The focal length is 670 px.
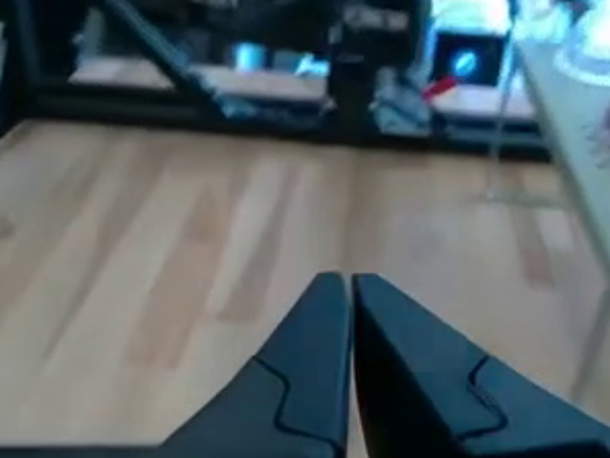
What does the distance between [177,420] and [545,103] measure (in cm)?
30.8

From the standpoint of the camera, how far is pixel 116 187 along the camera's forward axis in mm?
620

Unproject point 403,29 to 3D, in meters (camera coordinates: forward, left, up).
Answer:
(0.448, -0.067, 0.135)

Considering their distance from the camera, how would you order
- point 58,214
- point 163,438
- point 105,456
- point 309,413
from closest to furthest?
1. point 105,456
2. point 309,413
3. point 163,438
4. point 58,214

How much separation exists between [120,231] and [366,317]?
1.647 feet

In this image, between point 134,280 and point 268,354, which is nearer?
point 268,354

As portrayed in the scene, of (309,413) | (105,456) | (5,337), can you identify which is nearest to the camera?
(105,456)

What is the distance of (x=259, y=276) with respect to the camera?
52.1cm

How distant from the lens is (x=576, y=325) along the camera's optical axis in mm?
486

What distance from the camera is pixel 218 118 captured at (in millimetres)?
704

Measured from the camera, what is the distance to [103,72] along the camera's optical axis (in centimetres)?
76.6

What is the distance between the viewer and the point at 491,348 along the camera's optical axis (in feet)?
1.520

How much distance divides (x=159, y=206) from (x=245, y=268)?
0.391ft

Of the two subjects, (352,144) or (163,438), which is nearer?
(163,438)

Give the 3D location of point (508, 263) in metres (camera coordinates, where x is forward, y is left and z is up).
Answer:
(0.544, -0.164, -0.028)

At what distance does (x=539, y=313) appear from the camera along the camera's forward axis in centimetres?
49.5

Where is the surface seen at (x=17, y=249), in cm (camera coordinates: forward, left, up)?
(53.6, 23.2, -1.6)

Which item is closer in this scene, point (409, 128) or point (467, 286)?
point (467, 286)

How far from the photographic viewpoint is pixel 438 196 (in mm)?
626

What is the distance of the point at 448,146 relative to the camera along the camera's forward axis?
0.691m

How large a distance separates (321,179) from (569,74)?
0.815 ft

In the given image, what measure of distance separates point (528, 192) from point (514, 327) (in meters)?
0.200
